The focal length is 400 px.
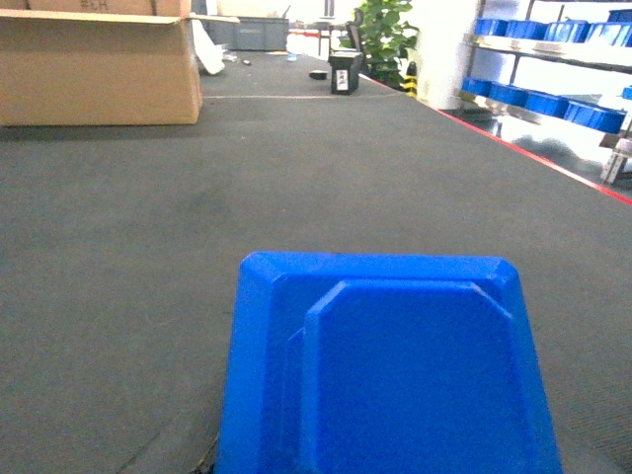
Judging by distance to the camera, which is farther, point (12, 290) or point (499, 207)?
point (499, 207)

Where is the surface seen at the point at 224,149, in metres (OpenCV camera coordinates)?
(-0.227, -0.220, 0.898)

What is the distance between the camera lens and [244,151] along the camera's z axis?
2.922ft

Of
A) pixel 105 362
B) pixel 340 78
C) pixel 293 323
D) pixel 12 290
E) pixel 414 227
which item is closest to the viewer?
pixel 293 323

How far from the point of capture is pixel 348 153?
911 millimetres

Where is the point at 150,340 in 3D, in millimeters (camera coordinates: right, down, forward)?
(-169, 90, 386)

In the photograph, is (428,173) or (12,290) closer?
(12,290)

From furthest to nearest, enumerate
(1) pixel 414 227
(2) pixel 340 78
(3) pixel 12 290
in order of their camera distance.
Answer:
1. (2) pixel 340 78
2. (1) pixel 414 227
3. (3) pixel 12 290

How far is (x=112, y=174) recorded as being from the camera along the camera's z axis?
0.75 metres

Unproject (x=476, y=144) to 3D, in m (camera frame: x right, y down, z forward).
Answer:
(0.386, -0.263, 1.019)

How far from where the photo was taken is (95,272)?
0.48 metres

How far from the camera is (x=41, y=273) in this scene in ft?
1.55

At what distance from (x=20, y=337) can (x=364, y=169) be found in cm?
63.1

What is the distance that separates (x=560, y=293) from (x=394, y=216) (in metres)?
0.26

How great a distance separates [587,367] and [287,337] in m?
0.41

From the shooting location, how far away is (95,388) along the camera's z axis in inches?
13.21

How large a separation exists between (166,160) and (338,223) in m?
0.43

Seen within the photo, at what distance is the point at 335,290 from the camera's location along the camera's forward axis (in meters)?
0.07

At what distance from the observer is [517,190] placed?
76.9cm

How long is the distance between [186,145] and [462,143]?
2.227ft

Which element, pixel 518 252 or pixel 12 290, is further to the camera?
pixel 518 252

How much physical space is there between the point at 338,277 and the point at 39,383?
379 millimetres

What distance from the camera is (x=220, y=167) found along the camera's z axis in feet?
2.62
